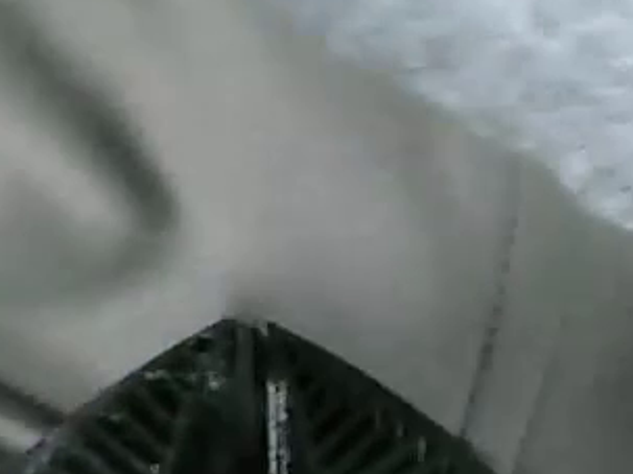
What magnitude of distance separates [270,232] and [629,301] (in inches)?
1.88

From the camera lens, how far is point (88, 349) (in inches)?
4.90

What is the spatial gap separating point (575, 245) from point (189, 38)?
0.182 ft

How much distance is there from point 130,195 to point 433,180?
0.124ft

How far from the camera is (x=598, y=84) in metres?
0.12

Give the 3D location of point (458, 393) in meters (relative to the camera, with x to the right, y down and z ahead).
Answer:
(0.019, 0.021, 0.128)

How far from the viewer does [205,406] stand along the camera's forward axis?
0.11 meters

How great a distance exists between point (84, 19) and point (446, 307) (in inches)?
2.27

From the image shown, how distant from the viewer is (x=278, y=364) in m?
0.12

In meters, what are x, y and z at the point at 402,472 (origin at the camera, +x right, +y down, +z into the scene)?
(0.009, 0.025, 0.100)

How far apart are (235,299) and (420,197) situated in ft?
0.09

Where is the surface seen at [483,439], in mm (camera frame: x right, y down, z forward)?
(23, 28, 131)

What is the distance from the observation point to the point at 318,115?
116 mm

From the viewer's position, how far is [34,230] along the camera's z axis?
0.383ft

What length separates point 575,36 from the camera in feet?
0.38

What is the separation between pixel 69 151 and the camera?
4.53 inches

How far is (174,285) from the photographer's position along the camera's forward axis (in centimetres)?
12.2
